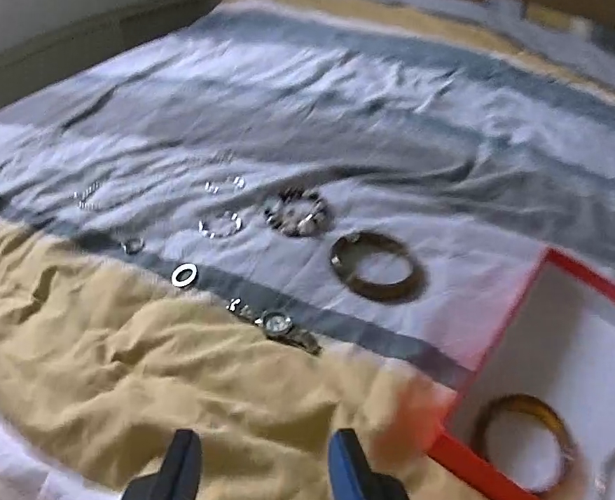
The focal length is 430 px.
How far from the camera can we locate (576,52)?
45.46 inches

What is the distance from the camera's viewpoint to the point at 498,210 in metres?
0.430

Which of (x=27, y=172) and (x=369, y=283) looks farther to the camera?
(x=27, y=172)

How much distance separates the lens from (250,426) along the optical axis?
23.8cm

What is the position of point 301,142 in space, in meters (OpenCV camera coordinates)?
(-0.006, -0.136, 0.531)

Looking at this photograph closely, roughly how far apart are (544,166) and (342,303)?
0.404 meters

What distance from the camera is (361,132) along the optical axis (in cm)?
56.1

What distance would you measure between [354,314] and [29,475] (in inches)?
9.72

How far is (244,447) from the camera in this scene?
0.729 ft

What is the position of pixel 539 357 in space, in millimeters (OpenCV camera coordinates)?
(178, 73, 286)

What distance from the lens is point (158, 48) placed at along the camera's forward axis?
3.355 ft

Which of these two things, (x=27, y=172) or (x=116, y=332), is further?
(x=27, y=172)

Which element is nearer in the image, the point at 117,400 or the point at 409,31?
the point at 117,400

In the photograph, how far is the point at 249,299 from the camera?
0.325 meters

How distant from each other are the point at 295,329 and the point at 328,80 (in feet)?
1.880

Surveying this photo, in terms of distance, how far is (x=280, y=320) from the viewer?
309mm

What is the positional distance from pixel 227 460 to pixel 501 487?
0.159 meters
